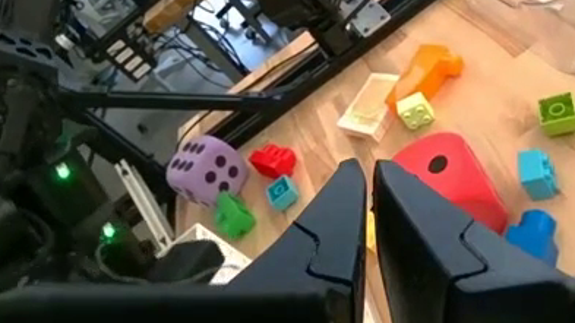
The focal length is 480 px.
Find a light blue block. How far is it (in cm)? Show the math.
Location: (536, 168)
Endpoints: (533, 149), (541, 200)
Size in pixels = sqrt((541 - 533)**2 + (200 - 149)**2) = 52 px
Physical size ~ 4.4 cm
Depth = focal length * physical size / size in pixels = 480 * 4.4 / 52 = 40.6 cm
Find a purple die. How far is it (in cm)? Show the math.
Location: (208, 170)
Endpoints: (177, 152), (237, 192)
Size in pixels = sqrt((237 - 177)**2 + (192 - 152)**2) = 72 px
Physical size ~ 10.1 cm
Depth = focal length * physical size / size in pixels = 480 * 10.1 / 72 = 67.3 cm
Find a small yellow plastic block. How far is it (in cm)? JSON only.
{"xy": [416, 111], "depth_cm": 54.1}
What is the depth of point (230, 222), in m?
0.601
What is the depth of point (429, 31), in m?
0.665
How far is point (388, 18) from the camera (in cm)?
70.8
